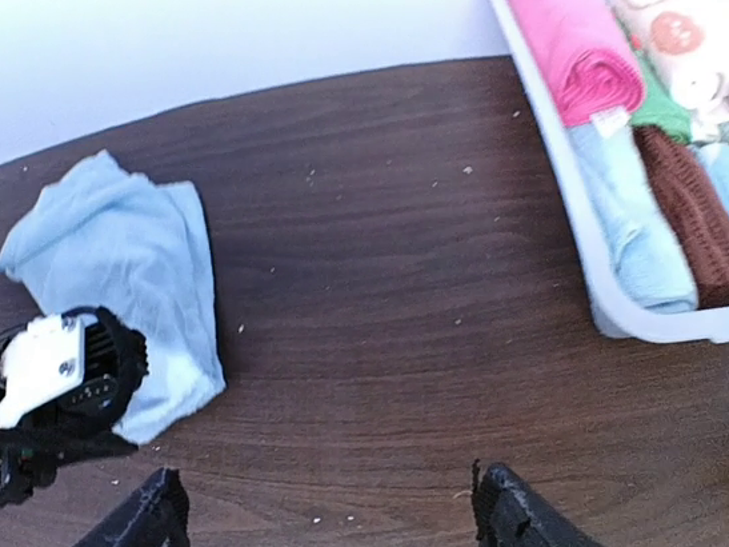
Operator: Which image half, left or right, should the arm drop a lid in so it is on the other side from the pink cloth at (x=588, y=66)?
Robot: left
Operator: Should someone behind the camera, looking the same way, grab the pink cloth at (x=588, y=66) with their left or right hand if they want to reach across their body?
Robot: left
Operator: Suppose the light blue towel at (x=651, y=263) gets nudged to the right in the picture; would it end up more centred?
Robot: no
